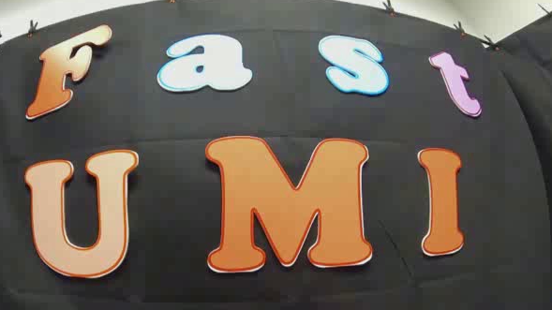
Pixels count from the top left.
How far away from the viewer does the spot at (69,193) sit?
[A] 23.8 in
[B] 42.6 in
A
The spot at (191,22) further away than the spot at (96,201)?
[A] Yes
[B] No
A
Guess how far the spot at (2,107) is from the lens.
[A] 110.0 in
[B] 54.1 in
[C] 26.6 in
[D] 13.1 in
C
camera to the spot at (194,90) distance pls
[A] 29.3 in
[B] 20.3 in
A
